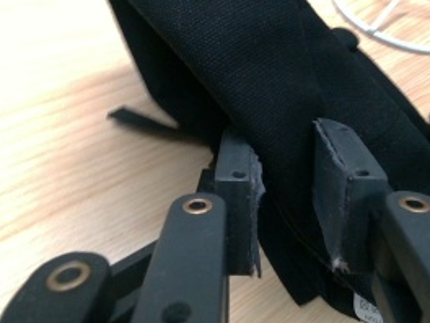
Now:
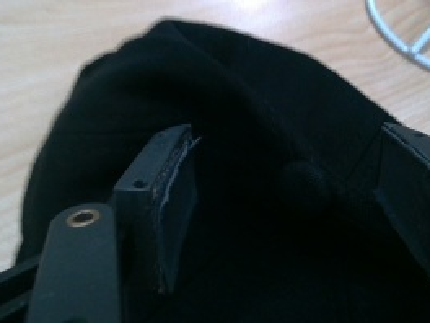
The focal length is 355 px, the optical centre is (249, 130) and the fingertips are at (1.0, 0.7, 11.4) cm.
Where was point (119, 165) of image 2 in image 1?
[184, 50]
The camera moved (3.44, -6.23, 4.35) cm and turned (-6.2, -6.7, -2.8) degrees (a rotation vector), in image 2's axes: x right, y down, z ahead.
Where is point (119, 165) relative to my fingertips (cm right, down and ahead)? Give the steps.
In image 1: (184, 50)
Lens distortion: small
With the camera's turn undone = (184, 50) rotated by (6.2, 6.7, 2.8) degrees = (230, 8)
Shift in y = 8 − 165 = -157 px
Pixels from centre = 8 − 130 = -122 px
Depth = (focal length × move down − pixels from centre × move ahead) / shift = (355 × (-6.23) − (-122) × 4.35) / (-157) = (-2211.65 − (-530.7)) / (-157) = -1680.95 / (-157) = 10.7 cm
Right of the camera = (x − centre x) × depth / focal length = (119 − 249) × 10.7 / 355 = -3.9 cm
Down from the camera = (y − centre y) × depth / focal length = (165 − 130) × 10.7 / 355 = 1.1 cm
From the fingertips = (right, down, depth) − fingertips = (-3.9, 1.1, 10.7) − (1.0, 0.7, 11.4) = (-4.9, 0.4, -0.7) cm
If I closed now, would that point be between the fingertips? maybe
